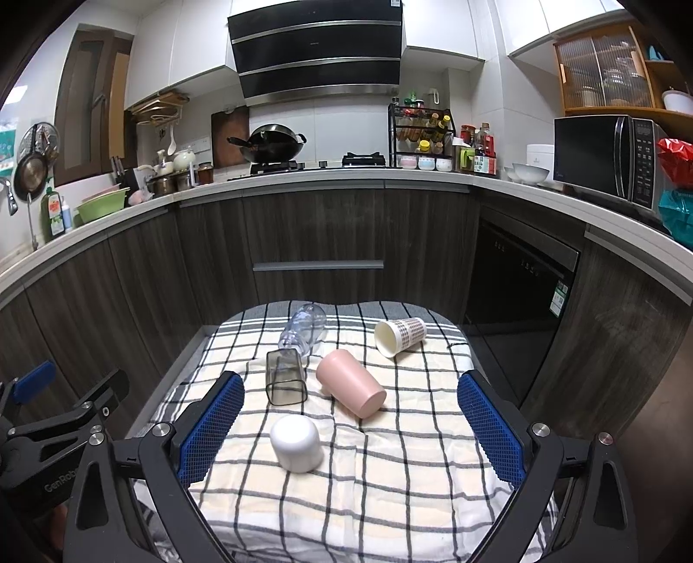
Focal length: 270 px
the point at (x=474, y=131) z distance from camera	110.3 centimetres
the point at (x=173, y=315) distance from viewpoint	107.1 centimetres
closer to viewer the point at (x=379, y=243) vs the point at (x=340, y=457)	the point at (x=340, y=457)
the point at (x=461, y=347)-the point at (x=442, y=392) closer to camera	the point at (x=442, y=392)
the point at (x=448, y=269) observed depth	114.3 centimetres
